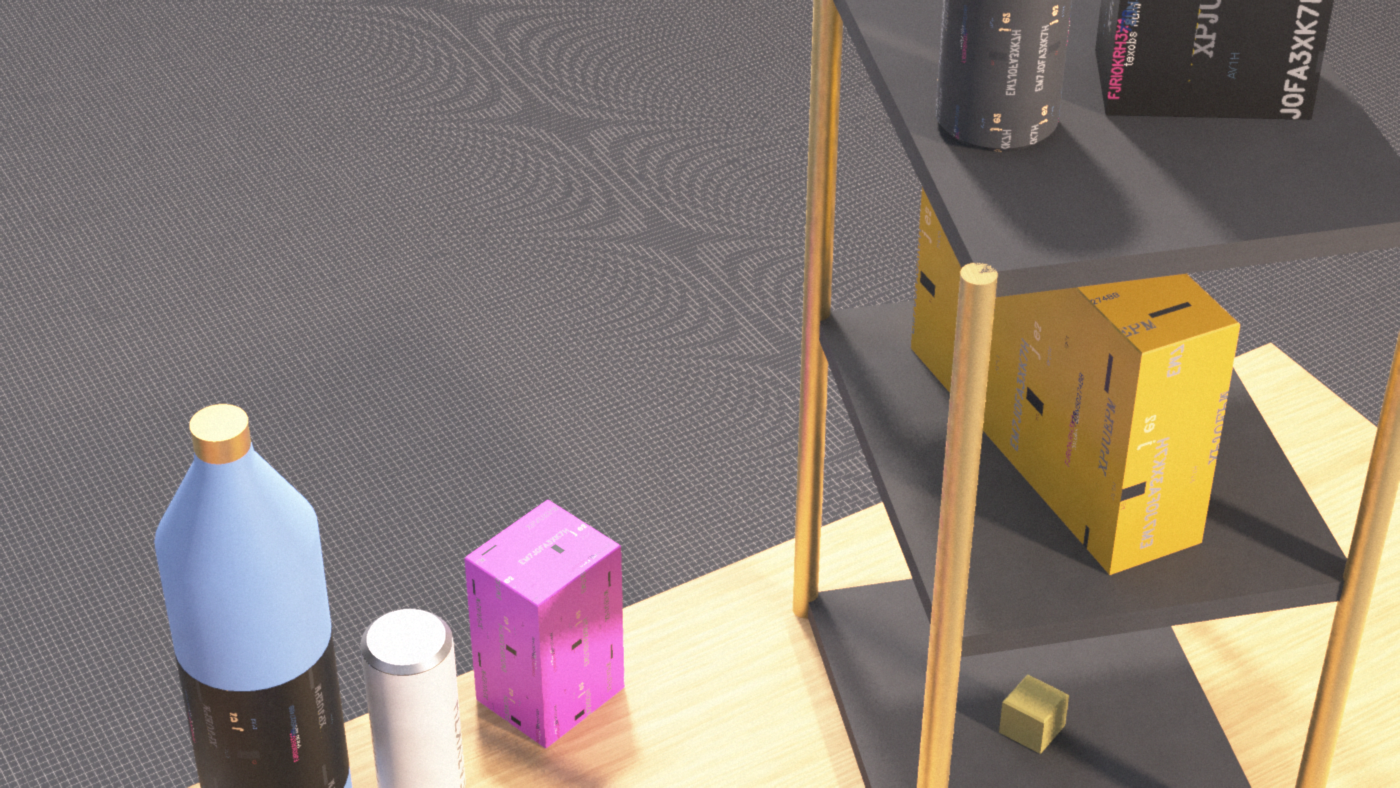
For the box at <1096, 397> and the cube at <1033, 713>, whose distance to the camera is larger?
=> The cube, it's more distant.
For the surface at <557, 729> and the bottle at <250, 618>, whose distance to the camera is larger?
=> The surface at <557, 729>, it's more distant.
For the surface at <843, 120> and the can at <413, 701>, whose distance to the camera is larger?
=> The surface at <843, 120>, it's more distant.
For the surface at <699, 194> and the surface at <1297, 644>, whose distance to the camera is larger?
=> The surface at <699, 194>, it's more distant.
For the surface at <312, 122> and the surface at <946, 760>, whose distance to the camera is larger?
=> The surface at <312, 122>, it's more distant.
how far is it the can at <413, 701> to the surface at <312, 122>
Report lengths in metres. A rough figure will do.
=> Straight line: 2.4 m.
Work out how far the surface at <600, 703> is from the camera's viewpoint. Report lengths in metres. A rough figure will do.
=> The surface at <600, 703> sits about 1.6 m away.
